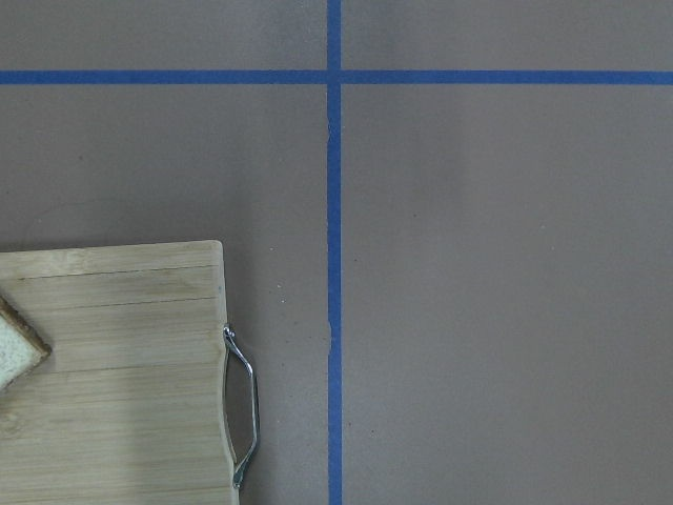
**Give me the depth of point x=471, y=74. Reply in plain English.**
From where the picture was taken, point x=471, y=74 is about 37.1 cm away.

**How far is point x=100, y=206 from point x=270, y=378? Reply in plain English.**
The direct distance between point x=100, y=206 and point x=270, y=378 works out to 18.1 cm.

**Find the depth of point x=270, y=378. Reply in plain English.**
As far as I can tell, point x=270, y=378 is 36.9 cm from the camera.

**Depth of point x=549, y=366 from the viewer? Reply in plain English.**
As far as I can tell, point x=549, y=366 is 37.7 cm from the camera.

